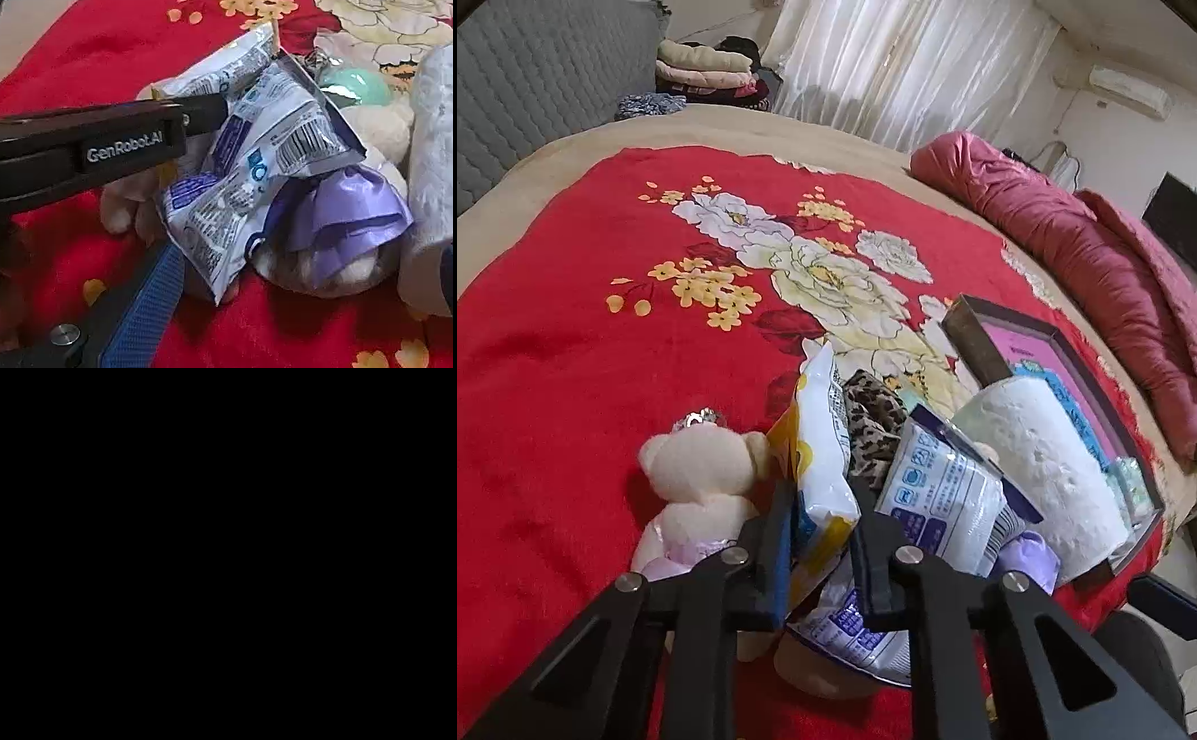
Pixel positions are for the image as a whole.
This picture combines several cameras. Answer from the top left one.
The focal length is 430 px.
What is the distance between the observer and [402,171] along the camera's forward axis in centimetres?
19.3

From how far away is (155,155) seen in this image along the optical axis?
0.132 metres

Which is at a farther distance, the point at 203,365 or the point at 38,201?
the point at 203,365

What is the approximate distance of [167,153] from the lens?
0.444ft

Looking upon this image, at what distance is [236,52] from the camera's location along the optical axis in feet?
0.726

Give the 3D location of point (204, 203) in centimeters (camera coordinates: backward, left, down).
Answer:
(-18.8, 1.0, 0.9)

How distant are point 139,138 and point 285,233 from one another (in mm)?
92

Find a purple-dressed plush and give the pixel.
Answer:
(344, 227)

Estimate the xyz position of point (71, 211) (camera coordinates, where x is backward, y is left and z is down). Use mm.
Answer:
(-268, 102, 19)

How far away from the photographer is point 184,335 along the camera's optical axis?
215 mm

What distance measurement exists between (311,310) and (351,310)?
0.064ft

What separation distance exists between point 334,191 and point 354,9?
247mm

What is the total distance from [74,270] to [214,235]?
0.115 meters

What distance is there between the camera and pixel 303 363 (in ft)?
0.630

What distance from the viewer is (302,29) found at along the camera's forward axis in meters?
0.335

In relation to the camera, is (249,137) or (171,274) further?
(249,137)

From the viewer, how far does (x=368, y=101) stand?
0.783 feet

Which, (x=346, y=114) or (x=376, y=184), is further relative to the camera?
(x=346, y=114)
